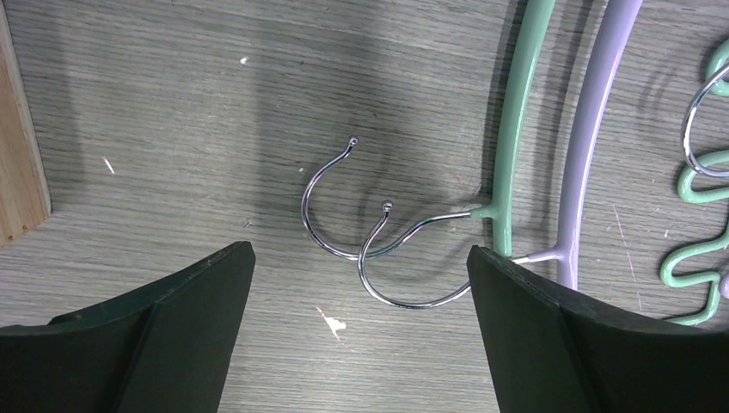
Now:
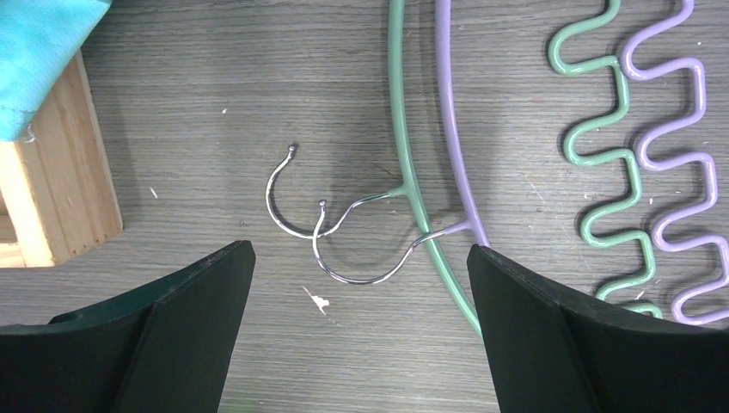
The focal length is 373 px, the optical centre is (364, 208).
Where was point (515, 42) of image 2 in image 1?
[662, 41]
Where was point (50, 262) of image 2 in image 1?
out of view
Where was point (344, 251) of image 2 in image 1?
[380, 270]
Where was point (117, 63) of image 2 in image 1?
out of view
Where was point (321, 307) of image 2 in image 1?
[335, 330]
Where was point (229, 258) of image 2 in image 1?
on the gripper
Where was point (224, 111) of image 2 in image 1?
[244, 61]
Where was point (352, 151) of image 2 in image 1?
[420, 148]
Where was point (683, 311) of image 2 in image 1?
hidden
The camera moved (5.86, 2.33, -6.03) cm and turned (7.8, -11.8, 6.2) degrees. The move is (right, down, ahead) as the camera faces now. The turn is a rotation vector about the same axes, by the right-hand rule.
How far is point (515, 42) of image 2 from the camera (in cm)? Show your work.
Same point in image 1: (662, 41)
Lens distortion: small
With the camera's turn undone = (662, 41) rotated by (-7.8, 11.8, -6.2) degrees = (766, 32)
Parallax in x = 766 - 515 = 251 px
Pixels from centre = 766 - 364 = 402 px
Depth = (focal length * move right - pixels from centre * move ahead) / parallax = (373 * 5.86 - 402 * (-6.03)) / 251 = (2185.78 - (-2424.06)) / 251 = 4609.84 / 251 = 18.4 cm
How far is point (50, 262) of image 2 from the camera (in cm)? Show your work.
Same point in image 1: out of view, so can't triangulate
Estimated depth ~ 18.3 cm
